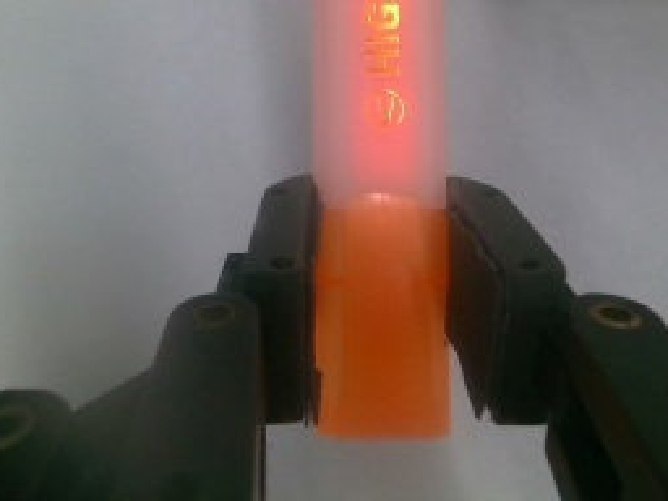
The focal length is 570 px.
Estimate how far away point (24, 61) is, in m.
0.175
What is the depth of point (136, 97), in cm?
17.1
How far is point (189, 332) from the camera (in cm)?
6.3
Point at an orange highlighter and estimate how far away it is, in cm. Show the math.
Location: (379, 285)
Edges: (314, 156), (442, 156)
Span in pixels = 442 − 314 = 128 px
Real span ≈ 1.9 cm
Depth = focal length × real span / span in pixels = 570 × 1.9 / 128 = 8.5 cm
